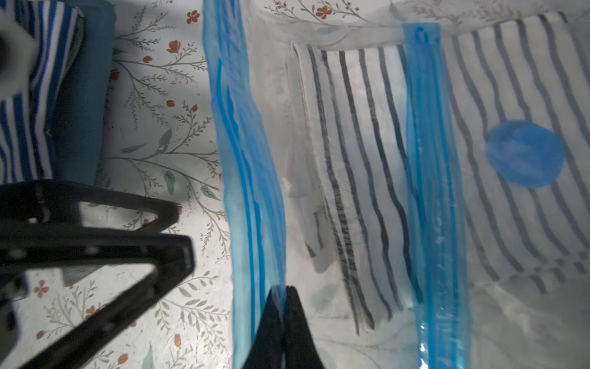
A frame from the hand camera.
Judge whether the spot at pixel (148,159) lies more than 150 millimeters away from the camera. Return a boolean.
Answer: true
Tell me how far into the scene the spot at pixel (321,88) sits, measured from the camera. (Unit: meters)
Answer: approx. 0.184 meters
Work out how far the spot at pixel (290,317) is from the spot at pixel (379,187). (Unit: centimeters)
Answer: approx. 11.5 centimeters
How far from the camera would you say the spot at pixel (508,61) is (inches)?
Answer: approx. 7.0 inches
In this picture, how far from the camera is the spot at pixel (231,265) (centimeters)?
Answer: approx. 18.2 centimeters
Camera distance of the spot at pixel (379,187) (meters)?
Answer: approx. 0.156 meters
